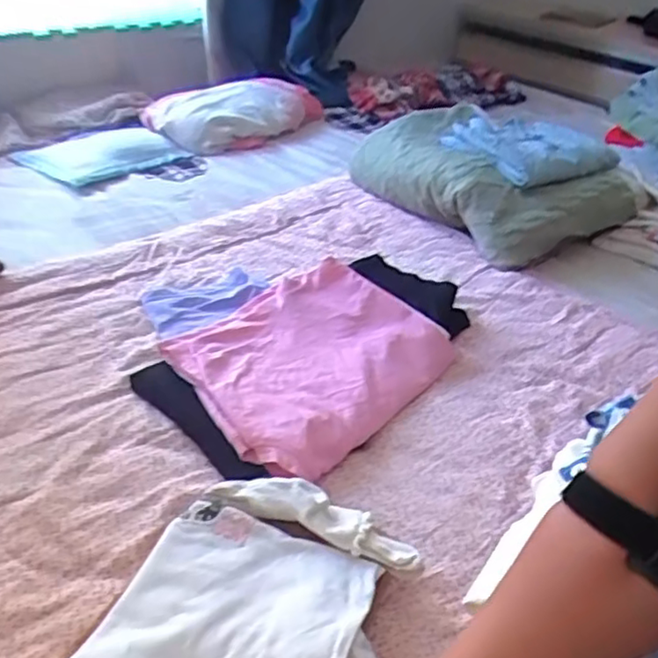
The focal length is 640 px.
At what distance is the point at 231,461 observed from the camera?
0.707 m

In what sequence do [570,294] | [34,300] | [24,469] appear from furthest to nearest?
[570,294]
[34,300]
[24,469]

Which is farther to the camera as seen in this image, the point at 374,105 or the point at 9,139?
the point at 374,105

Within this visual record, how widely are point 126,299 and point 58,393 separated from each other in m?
0.237

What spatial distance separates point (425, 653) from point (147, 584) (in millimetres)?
249

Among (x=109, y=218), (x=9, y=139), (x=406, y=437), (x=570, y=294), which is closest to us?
(x=406, y=437)

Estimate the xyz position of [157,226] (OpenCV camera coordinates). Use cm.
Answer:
(-33.1, -19.7, 122.6)

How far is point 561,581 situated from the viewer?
32.6 centimetres

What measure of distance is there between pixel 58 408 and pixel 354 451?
36.1 cm

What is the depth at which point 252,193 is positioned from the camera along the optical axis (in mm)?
1432

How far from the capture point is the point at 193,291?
1.031m

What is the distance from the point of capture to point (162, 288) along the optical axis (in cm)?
102.1

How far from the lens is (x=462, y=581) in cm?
61.7

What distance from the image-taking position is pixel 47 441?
726 mm

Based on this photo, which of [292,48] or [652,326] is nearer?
[652,326]

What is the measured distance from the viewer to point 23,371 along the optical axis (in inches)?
32.24

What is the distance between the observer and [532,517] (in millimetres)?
542

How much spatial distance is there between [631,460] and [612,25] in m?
2.652

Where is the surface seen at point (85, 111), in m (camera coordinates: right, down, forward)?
(-0.584, -0.523, 1.529)

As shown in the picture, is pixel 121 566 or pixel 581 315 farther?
pixel 581 315

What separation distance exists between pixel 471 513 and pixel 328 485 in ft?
0.516

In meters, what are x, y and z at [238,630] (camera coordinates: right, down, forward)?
(-0.073, 0.246, 0.519)

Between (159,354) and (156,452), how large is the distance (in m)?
0.153
